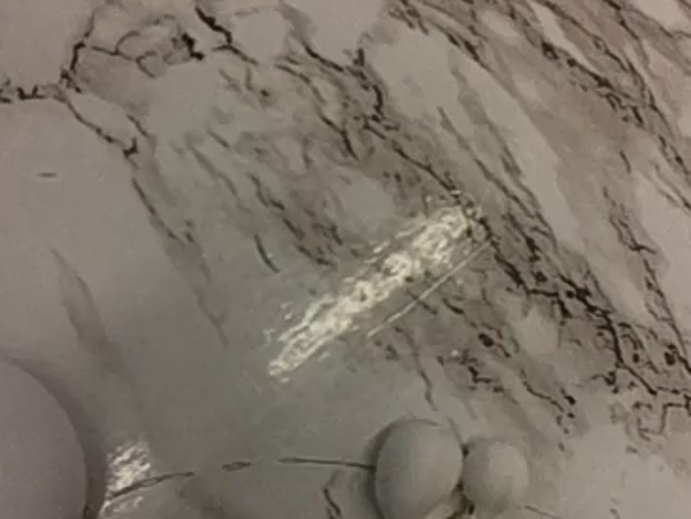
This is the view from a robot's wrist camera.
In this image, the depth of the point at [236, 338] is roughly 112mm.
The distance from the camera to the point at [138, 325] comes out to 109mm.
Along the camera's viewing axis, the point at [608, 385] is 124mm out.
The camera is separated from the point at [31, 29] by 116mm.
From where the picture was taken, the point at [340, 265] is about 118mm away.
